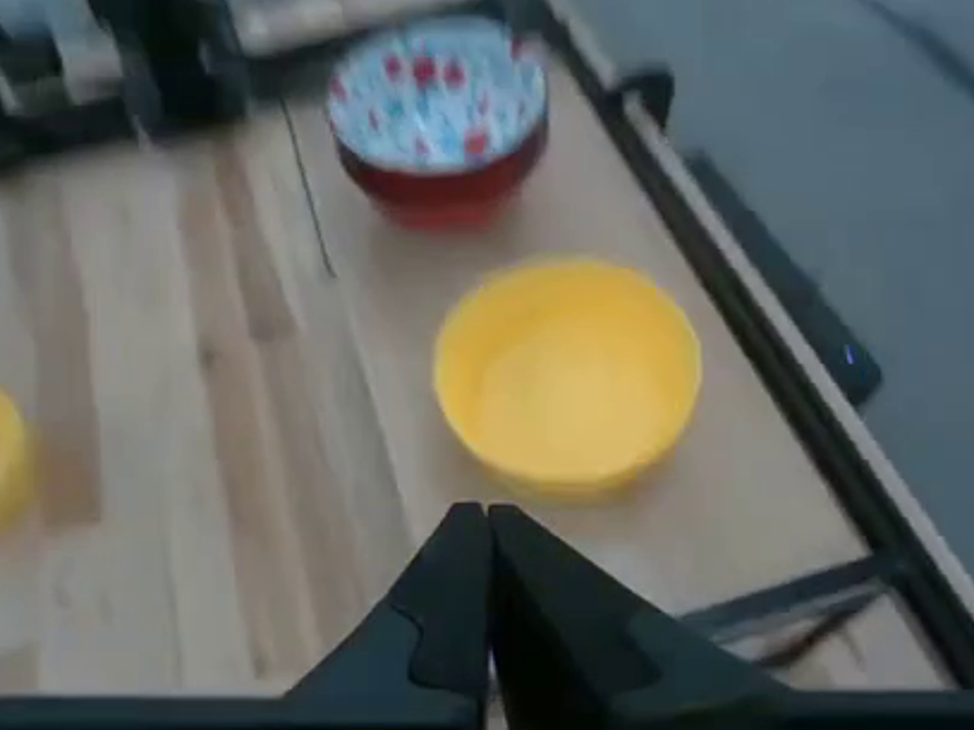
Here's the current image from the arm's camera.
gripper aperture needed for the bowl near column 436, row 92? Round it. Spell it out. twelve centimetres
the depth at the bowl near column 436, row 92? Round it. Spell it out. forty-six centimetres
